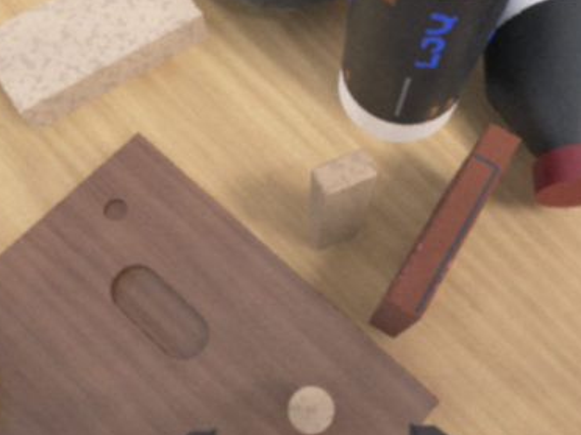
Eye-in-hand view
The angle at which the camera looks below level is 70 deg.
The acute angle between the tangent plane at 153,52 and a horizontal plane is 90 deg.
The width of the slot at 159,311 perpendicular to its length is 0.8 in.
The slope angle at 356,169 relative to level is 1 deg.
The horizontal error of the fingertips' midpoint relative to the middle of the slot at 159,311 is 2.8 in.
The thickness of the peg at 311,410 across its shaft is 0.6 in.
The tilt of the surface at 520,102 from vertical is 13 deg.
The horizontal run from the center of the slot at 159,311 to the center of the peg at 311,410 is 2.7 in.
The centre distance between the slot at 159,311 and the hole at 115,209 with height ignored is 1.8 in.
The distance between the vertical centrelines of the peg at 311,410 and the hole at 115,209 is 4.3 in.
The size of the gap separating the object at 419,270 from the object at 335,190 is 0.9 in.
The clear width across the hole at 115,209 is 0.4 in.
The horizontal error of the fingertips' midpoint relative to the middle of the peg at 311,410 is 0.2 in.
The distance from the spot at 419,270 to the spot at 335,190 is 1.4 in.
